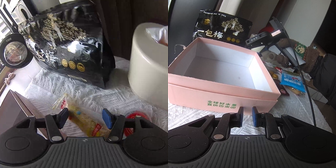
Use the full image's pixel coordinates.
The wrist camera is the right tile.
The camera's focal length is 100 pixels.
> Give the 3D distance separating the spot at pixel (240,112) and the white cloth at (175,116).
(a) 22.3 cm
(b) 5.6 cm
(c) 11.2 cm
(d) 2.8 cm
c
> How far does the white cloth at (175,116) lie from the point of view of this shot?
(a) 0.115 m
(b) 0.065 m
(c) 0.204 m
a
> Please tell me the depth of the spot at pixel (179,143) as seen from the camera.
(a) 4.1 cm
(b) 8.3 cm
a
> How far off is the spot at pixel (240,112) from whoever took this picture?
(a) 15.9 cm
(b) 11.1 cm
b
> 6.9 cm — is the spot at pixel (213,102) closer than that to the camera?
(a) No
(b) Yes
a
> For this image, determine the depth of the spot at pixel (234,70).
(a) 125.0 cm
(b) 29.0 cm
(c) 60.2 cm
b
